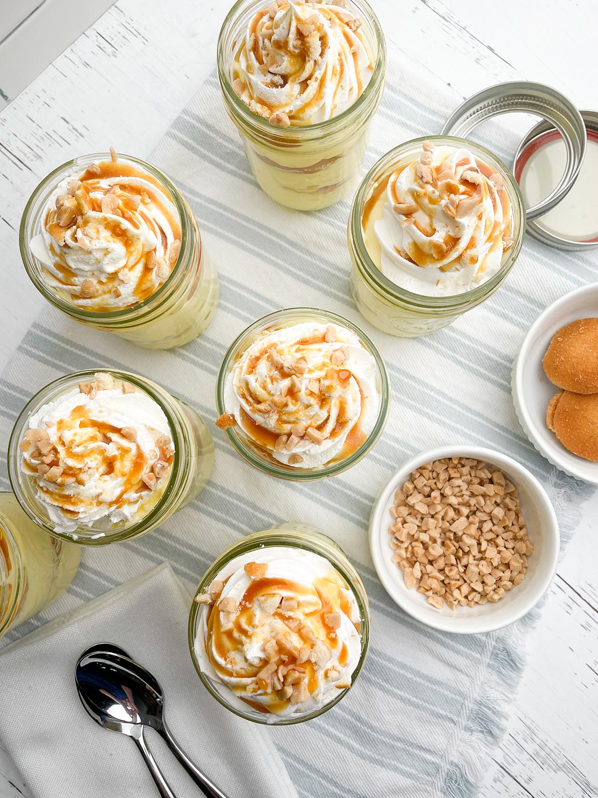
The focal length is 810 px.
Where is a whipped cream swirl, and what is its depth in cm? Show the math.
Pixel: (279, 630)
Endpoints: (236, 557), (324, 704)
Apparent span = √((324 − 236)² + (704 − 557)²) = 171 px
Real span ≈ 6.8 cm
Distance from the camera = focal length × real span ÷ apparent span = 810 × 6.8 ÷ 171 = 32.2 cm
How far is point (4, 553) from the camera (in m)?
0.358
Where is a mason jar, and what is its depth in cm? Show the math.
Pixel: (156, 502)
Endpoints: (10, 477), (212, 453)
Apparent span = √((212 − 10)² + (477 − 453)²) = 203 px
Real span ≈ 8.7 cm
Distance from the camera = focal length × real span ÷ apparent span = 810 × 8.7 ÷ 203 = 34.7 cm
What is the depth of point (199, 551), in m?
0.404
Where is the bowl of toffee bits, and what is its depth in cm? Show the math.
Pixel: (464, 538)
Endpoints: (389, 481), (539, 598)
Apparent span = √((539 − 389)² + (598 − 481)²) = 190 px
Real span ≈ 9.3 cm
Distance from the camera = focal length × real span ÷ apparent span = 810 × 9.3 ÷ 190 = 39.6 cm
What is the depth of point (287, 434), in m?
0.327
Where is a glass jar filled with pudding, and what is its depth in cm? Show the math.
Pixel: (106, 457)
Endpoints: (9, 465), (213, 446)
Apparent span = √((213 − 9)² + (465 − 446)²) = 205 px
Real span ≈ 8.5 cm
Distance from the camera = focal length × real span ÷ apparent span = 810 × 8.5 ÷ 205 = 33.6 cm
